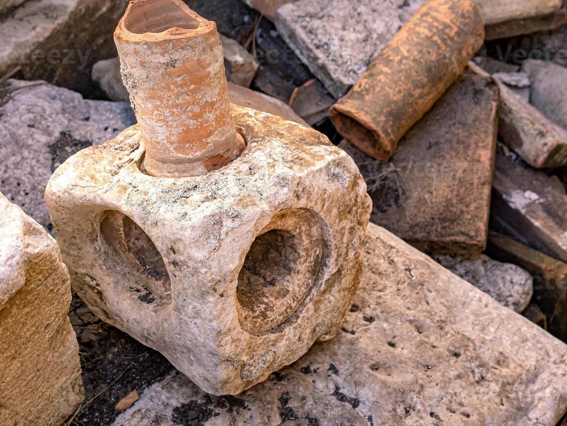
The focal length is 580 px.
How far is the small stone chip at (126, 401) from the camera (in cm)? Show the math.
Edges: (114, 409), (138, 391)
Physical size ≈ 10.2 cm
Apparent size = √((138 - 114)² + (409 - 391)²) = 30 px
Distance = focal length × physical size / apparent size = 580 × 10.2 / 30 = 197.2 cm
